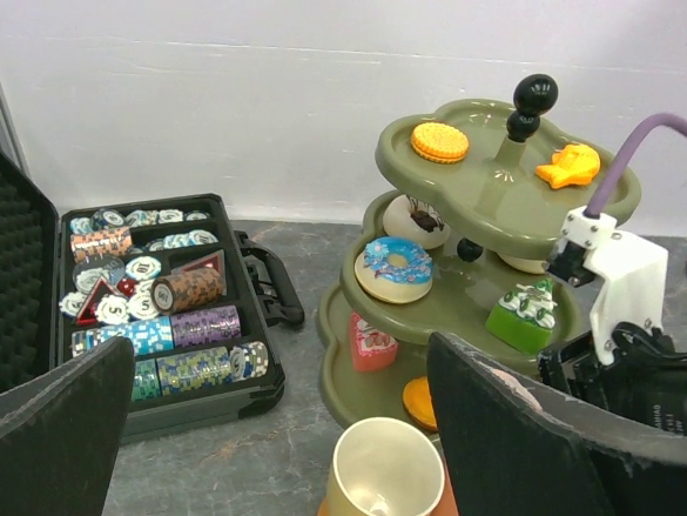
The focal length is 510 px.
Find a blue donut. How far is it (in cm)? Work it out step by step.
Pixel: (382, 247)
Edges: (364, 260), (431, 260)
Size in the image = 431 − 364 = 67 px
True size ≈ 6.1 cm
Depth = focal length × true size ÷ size in the image = 510 × 6.1 ÷ 67 = 46.4 cm
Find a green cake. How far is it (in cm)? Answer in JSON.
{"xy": [520, 322], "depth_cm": 40.8}
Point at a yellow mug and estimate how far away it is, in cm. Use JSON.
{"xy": [385, 475], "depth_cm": 41.4}
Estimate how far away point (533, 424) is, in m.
0.09
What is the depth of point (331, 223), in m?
0.76
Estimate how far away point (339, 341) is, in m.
0.57
